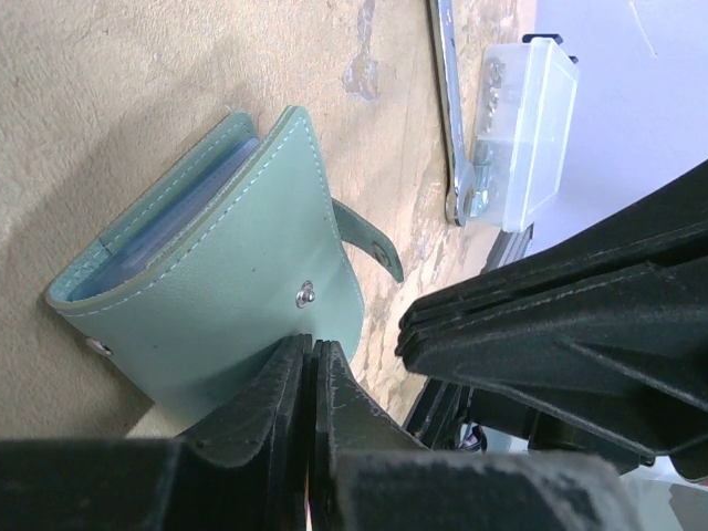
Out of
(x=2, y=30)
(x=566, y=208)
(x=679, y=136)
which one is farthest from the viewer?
(x=566, y=208)

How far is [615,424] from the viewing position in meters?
0.132

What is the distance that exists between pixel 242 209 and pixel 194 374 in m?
0.044

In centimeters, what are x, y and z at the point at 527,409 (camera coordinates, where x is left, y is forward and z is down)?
(-15.1, 42.0, 12.6)

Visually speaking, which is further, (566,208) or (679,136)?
(566,208)

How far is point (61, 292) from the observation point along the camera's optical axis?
0.325 ft

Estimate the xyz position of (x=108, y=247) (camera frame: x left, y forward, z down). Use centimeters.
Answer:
(5.7, 10.9, -0.4)

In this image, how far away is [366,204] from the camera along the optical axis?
228 millimetres

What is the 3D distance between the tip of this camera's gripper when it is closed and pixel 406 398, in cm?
21.4

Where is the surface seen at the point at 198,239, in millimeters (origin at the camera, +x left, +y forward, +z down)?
(33, 101, -6)

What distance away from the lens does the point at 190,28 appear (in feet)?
0.396

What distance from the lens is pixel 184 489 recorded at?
35 millimetres

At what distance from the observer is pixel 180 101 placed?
122mm

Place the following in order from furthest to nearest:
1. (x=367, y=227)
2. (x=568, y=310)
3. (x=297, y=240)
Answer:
(x=367, y=227) → (x=297, y=240) → (x=568, y=310)

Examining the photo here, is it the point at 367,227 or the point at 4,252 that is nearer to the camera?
the point at 4,252

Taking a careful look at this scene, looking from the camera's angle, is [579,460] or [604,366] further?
[604,366]

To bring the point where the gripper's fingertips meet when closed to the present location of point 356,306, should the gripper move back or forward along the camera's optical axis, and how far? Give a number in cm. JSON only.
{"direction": "forward", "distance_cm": 3.6}

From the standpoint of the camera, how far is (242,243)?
0.114 metres

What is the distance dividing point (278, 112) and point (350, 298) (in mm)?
70

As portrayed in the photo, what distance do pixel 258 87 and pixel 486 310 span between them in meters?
0.095

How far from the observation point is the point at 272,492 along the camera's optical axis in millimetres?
61

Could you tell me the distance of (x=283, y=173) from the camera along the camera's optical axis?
120mm

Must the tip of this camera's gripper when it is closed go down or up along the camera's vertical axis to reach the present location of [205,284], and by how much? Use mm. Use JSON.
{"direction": "up", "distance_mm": 21}

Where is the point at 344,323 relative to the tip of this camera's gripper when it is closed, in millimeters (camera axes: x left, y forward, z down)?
(-9, 29, -4)

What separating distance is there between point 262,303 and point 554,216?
1.971 feet

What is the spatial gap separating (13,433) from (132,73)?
0.277 feet

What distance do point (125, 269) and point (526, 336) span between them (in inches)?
3.70
